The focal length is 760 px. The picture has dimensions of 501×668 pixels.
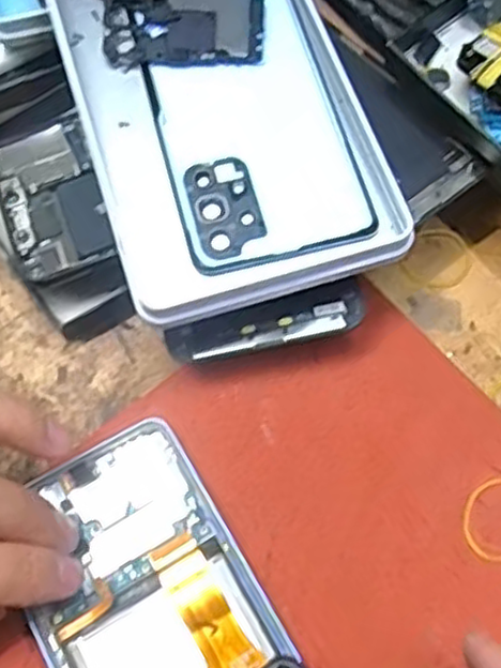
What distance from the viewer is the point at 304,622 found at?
26.2cm

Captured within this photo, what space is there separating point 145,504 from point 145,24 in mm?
190

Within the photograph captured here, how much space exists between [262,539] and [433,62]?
19.2 cm

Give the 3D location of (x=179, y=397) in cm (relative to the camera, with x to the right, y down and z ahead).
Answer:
(-2.7, 2.4, 28.9)

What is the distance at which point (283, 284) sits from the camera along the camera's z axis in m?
0.264

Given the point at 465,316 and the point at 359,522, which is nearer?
the point at 359,522

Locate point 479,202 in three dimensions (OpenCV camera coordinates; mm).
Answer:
(95, -55, 321)

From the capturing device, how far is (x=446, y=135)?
11.78 inches

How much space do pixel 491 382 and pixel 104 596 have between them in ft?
0.542

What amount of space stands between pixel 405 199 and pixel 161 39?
11.7 centimetres

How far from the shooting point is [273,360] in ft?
0.973

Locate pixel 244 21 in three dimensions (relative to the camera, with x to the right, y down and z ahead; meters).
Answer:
(-0.003, -0.126, 0.304)

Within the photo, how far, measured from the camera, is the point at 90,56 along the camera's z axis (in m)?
0.303

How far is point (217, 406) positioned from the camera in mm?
289

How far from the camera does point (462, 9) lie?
0.297 m

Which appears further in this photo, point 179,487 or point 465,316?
point 465,316

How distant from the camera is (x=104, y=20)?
0.307 m

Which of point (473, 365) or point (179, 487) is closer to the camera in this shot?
point (179, 487)

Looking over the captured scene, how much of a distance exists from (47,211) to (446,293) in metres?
0.167

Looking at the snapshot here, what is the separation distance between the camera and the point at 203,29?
303mm

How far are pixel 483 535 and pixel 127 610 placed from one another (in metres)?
0.128
